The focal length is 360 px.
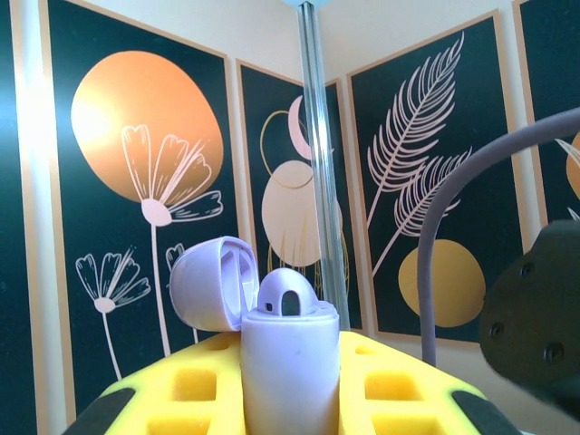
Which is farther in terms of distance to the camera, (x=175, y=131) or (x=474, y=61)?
(x=474, y=61)

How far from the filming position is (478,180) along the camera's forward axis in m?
0.68

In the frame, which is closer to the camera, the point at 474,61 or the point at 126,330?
the point at 126,330

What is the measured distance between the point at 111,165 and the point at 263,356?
55.6 cm

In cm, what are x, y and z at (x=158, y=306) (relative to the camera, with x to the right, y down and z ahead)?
(-20.9, 14.0, 57.4)

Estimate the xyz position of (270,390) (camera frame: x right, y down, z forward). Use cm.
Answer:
(-0.3, 3.1, 6.5)

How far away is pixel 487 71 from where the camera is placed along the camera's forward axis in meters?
0.66

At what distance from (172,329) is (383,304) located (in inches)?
18.70

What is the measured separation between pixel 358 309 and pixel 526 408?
368 mm

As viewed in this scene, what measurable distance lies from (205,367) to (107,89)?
0.59 metres

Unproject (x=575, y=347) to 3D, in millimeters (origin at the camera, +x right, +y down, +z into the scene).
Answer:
(90, 40, 112)

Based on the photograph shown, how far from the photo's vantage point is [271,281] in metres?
0.08

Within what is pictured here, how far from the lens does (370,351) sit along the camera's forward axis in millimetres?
80

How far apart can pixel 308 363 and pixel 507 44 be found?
772mm

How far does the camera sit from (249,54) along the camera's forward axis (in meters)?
0.79

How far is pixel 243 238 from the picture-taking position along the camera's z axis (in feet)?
2.37

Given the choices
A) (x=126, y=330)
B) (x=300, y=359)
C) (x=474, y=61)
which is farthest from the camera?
(x=474, y=61)

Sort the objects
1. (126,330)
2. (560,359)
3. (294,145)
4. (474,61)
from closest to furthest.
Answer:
(560,359) < (126,330) < (474,61) < (294,145)

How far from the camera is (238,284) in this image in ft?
0.29

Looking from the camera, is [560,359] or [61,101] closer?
[560,359]

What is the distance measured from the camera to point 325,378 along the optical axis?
0.218ft

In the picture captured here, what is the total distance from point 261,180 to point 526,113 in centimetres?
51.0

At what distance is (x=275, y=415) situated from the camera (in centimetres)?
6.6
